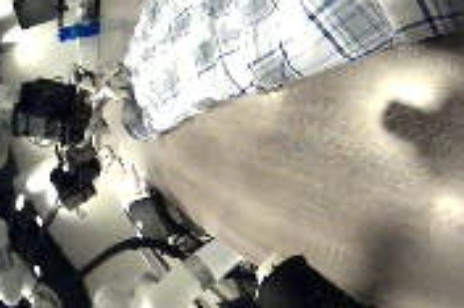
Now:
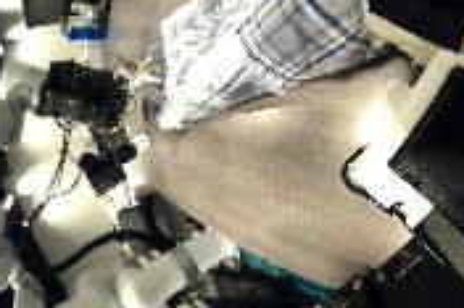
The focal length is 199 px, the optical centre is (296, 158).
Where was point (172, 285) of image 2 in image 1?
[188, 295]
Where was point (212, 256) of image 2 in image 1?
[226, 263]
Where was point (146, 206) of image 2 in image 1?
[157, 197]
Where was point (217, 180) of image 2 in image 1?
[226, 202]
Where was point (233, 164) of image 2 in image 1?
[243, 191]
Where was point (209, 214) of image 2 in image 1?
[221, 230]
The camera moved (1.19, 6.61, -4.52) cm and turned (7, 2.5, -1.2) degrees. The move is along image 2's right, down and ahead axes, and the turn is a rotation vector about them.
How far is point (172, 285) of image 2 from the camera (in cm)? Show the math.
Same point in image 1: (188, 295)
Lens distortion: too large to triangulate
Depth ≈ 36.1 cm
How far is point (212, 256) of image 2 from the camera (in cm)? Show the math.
Same point in image 1: (226, 263)
Lens distortion: too large to triangulate
Depth ≈ 46.4 cm
